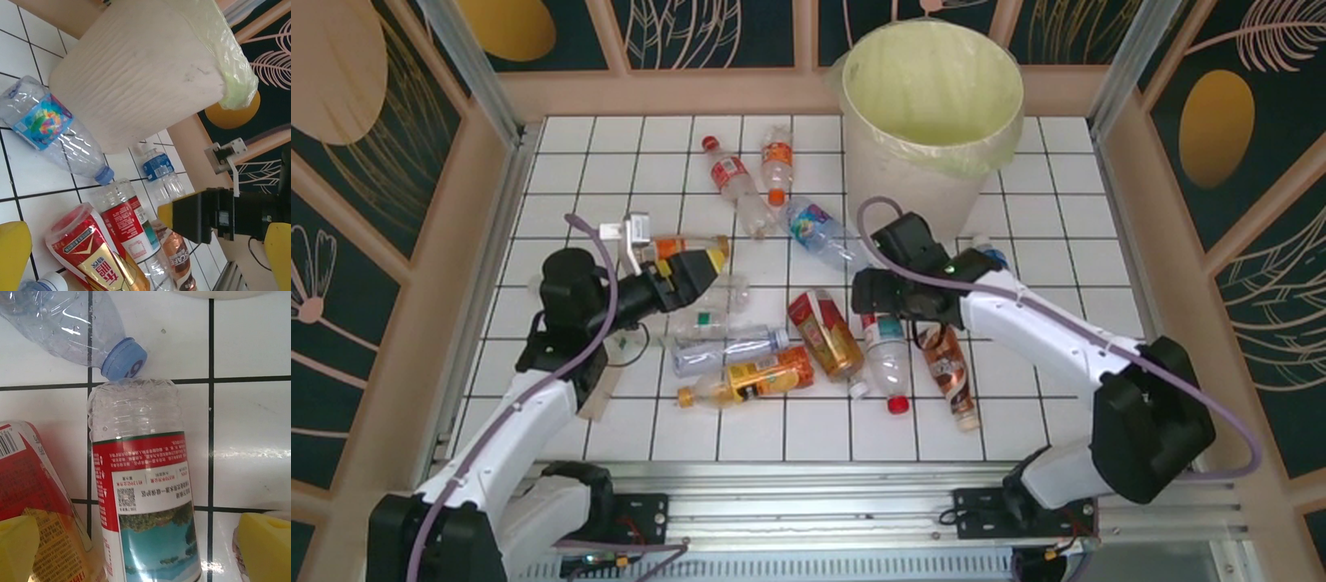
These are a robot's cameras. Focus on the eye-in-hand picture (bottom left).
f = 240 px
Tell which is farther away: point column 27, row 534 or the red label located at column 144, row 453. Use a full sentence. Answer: For point column 27, row 534 versus the red label located at column 144, row 453, the deeper object is the red label located at column 144, row 453.
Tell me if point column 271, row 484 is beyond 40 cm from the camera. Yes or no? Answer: no
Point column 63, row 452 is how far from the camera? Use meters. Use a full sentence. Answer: From where the picture was taken, point column 63, row 452 is about 0.205 m away.
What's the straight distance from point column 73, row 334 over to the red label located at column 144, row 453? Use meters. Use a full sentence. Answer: Between point column 73, row 334 and the red label located at column 144, row 453, the distance is 0.136 m.
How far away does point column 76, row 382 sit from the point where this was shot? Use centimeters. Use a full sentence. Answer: In camera coordinates, point column 76, row 382 has a depth of 20.4 cm.
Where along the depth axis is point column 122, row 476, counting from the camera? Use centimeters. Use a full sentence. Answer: From the viewpoint of this photo, point column 122, row 476 is 13.4 cm away.
